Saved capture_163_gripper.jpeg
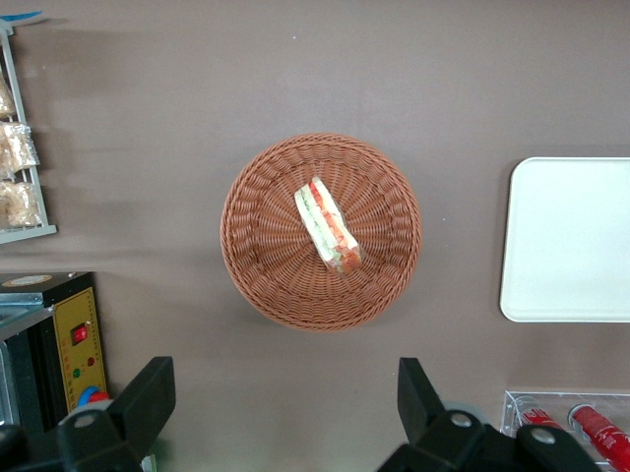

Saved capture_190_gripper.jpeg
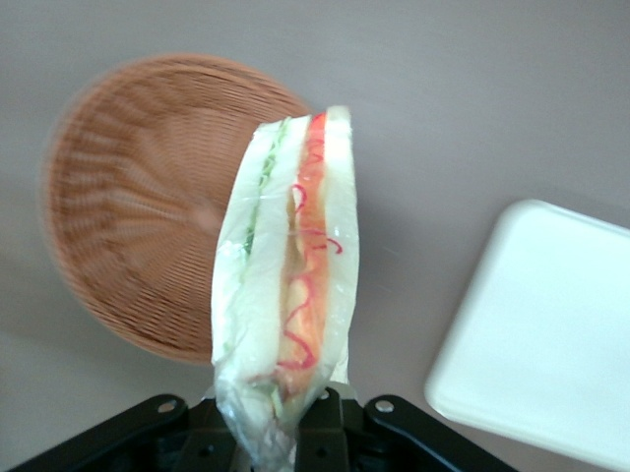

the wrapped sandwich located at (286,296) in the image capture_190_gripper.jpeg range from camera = 12 centimeters.
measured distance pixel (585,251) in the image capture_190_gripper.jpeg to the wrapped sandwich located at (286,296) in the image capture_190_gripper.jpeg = 40 centimeters.
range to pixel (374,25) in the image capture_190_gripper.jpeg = 35 centimeters.
